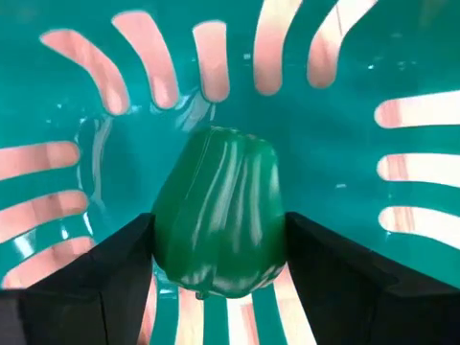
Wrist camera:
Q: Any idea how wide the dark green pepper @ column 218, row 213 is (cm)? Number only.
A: 4.2
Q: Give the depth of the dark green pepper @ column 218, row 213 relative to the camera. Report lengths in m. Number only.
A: 0.091
